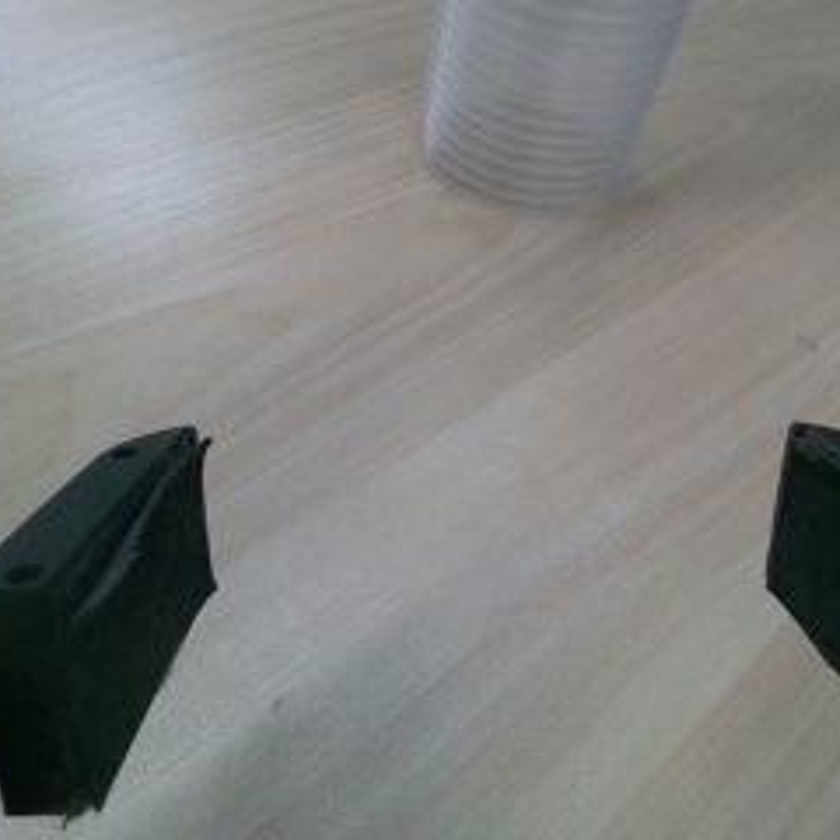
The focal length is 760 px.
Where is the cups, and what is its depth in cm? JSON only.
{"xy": [547, 96], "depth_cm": 21.2}
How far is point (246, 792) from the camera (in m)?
0.131
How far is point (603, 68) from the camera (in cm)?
20.7
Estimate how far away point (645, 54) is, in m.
0.210
